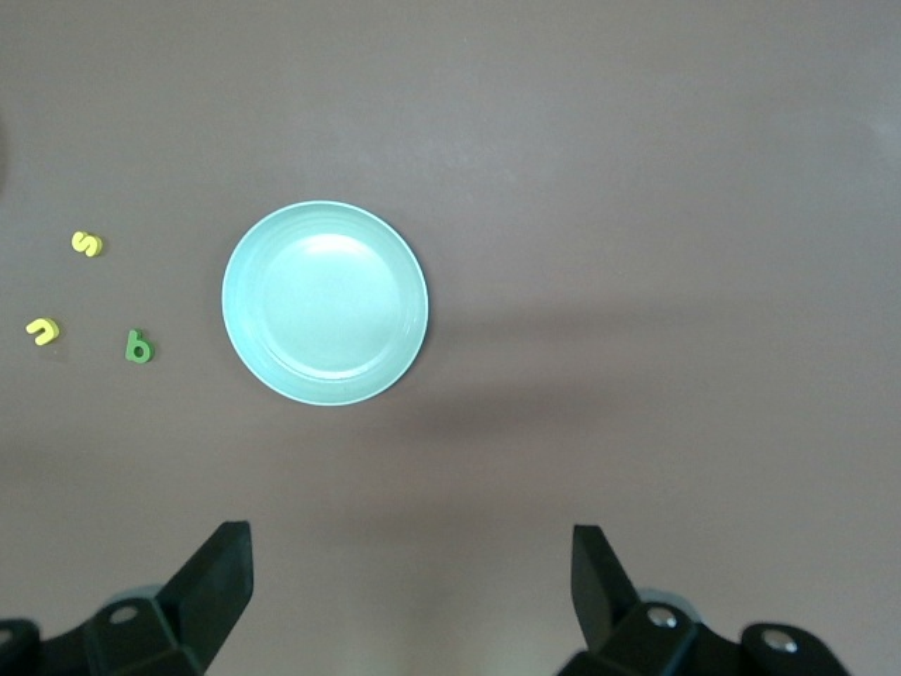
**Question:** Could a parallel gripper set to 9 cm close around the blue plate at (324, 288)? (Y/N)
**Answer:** N

